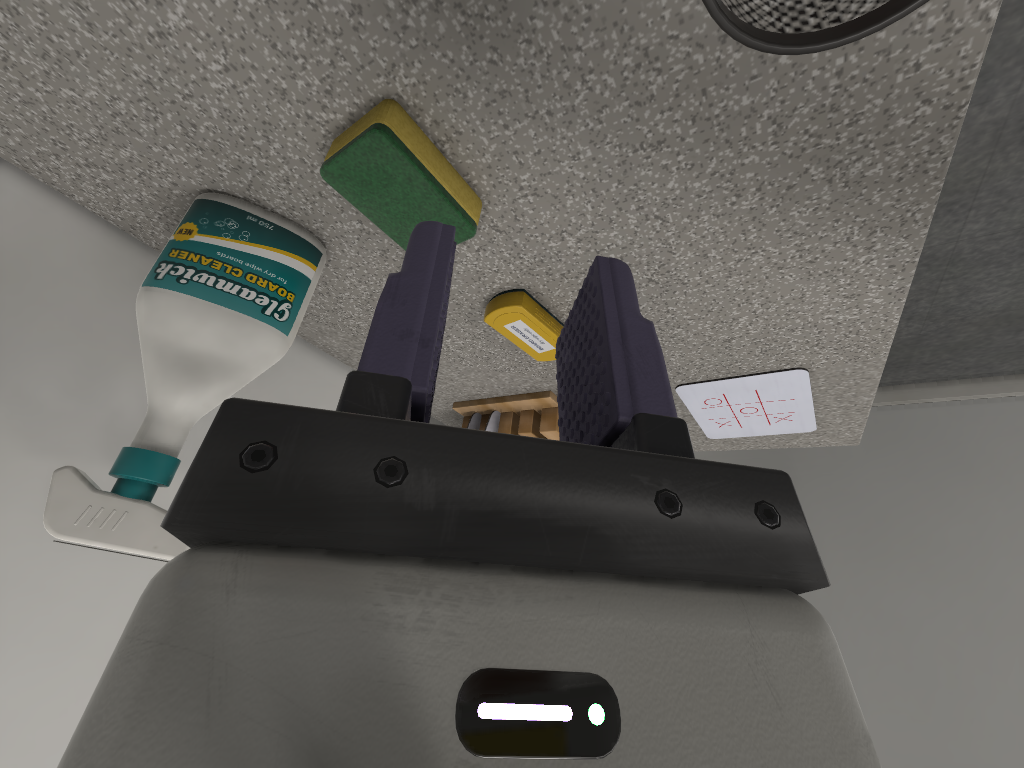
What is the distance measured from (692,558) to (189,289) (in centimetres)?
37.0

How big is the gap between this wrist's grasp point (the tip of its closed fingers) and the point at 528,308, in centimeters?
28.5

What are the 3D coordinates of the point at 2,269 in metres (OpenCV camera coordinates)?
(-0.406, -0.091, 0.346)

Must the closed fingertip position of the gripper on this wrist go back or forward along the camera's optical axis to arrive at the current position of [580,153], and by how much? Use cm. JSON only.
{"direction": "forward", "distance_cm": 15.4}

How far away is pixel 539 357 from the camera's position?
0.481 meters

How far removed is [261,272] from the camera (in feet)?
1.120

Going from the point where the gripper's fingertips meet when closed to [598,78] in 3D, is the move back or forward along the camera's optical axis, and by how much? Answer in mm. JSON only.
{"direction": "forward", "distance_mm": 112}

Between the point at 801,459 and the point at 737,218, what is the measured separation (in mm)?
2379

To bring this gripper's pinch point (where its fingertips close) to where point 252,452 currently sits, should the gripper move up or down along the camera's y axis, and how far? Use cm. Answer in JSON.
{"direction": "down", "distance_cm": 3.6}

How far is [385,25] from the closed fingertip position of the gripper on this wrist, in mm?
205

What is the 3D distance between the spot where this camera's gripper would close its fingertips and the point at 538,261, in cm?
26.3

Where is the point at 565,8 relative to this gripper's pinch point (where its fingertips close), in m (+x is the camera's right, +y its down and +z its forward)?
(0.026, -0.158, 0.086)

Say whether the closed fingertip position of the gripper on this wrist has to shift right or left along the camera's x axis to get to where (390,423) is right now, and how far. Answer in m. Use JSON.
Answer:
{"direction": "left", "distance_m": 0.019}

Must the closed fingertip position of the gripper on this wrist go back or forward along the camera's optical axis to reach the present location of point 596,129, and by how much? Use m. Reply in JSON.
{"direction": "forward", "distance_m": 0.138}

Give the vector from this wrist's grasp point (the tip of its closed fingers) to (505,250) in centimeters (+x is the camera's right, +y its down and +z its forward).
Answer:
(-0.6, -8.7, 24.2)

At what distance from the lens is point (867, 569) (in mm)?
1917

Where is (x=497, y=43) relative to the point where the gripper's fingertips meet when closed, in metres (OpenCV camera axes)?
(-0.008, -0.155, 0.103)

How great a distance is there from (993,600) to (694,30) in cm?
253.8

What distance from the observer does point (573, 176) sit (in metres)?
0.298

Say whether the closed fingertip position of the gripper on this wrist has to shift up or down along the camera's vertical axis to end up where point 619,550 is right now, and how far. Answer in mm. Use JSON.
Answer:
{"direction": "down", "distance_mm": 51}
